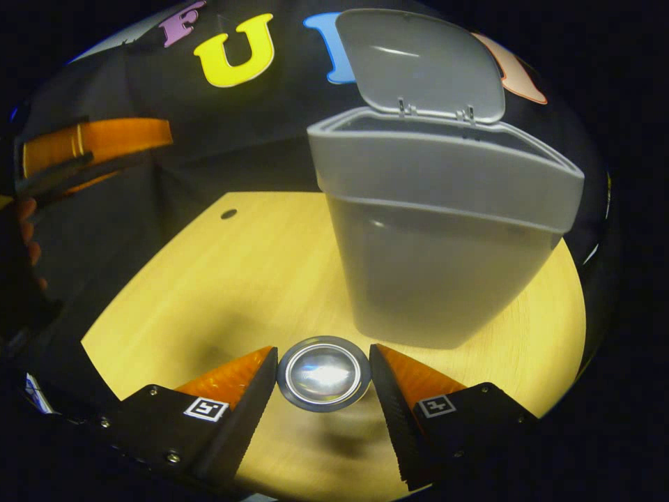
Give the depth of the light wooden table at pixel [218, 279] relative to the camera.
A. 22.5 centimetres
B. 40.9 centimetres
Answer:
B
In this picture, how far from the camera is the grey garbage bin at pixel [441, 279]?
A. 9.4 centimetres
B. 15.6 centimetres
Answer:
B
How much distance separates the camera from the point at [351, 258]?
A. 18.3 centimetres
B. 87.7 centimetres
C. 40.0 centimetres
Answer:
A
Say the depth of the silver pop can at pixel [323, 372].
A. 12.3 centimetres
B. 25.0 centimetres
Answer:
A
